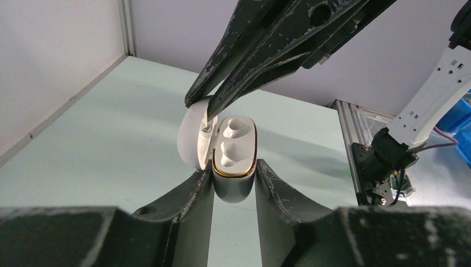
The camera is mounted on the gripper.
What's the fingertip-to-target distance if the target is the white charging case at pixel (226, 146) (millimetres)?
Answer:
Close to 22 millimetres.
